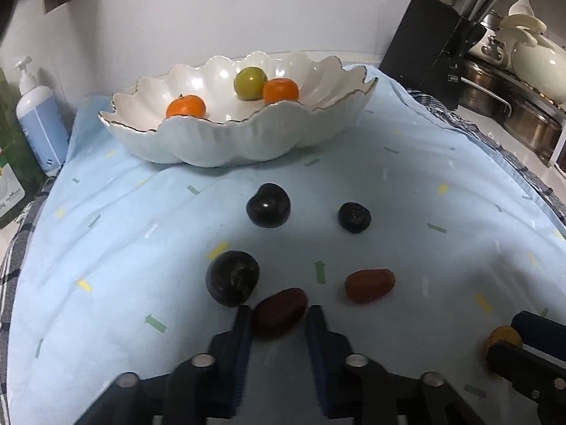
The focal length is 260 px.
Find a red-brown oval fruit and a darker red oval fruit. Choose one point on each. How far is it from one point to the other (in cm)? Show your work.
Red-brown oval fruit: at (370, 284), depth: about 12.9 cm
Darker red oval fruit: at (280, 312), depth: about 12.0 cm
Offset in the image plane: about 4.9 cm
Depth offset = 12.9 - 12.0 = 0.9 cm
Straight-line distance = sqrt(offset in the image plane^2 + depth offset^2) = sqrt(4.9^2 + 0.9^2) = 5.0 cm
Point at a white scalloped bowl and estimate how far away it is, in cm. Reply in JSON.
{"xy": [216, 139], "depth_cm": 15.4}
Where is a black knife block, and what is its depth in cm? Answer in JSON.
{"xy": [432, 56], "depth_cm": 29.2}
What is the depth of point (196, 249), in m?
0.16
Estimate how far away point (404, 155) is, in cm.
22.7
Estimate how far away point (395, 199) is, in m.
0.18
